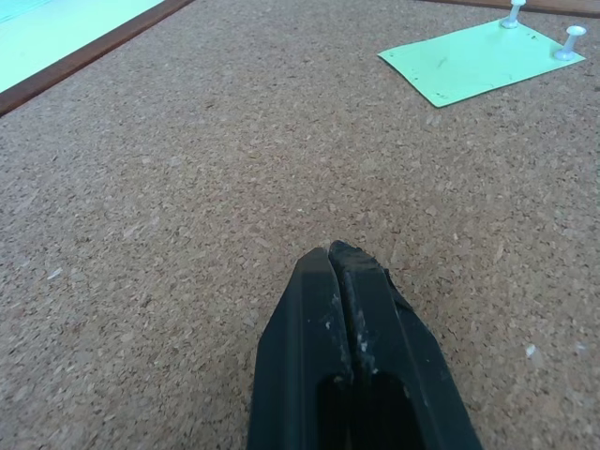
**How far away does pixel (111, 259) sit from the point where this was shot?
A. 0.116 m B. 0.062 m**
A

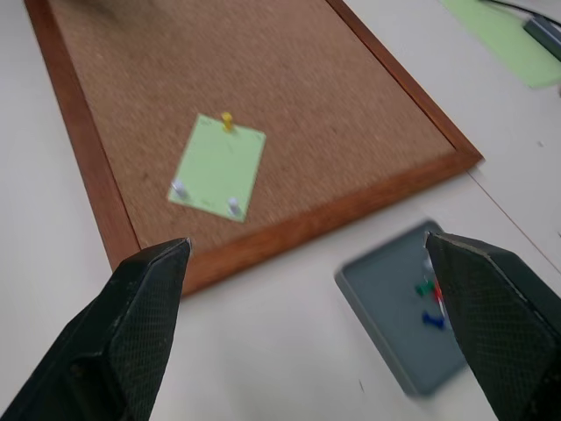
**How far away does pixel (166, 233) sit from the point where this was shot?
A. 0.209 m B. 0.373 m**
A

